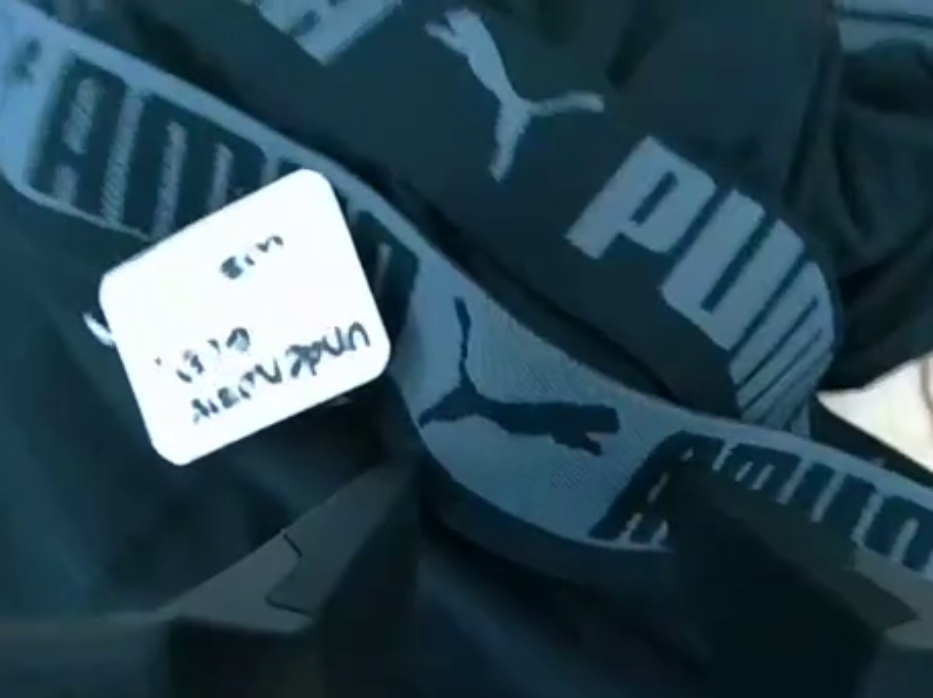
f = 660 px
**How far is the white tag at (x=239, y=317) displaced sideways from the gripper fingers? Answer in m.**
left by 0.05 m

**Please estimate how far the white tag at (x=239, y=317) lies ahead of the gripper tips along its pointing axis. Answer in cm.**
approx. 1 cm

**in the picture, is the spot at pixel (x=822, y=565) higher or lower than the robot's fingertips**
lower

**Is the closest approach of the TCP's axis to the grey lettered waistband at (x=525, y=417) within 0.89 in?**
yes

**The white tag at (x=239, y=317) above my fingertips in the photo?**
yes

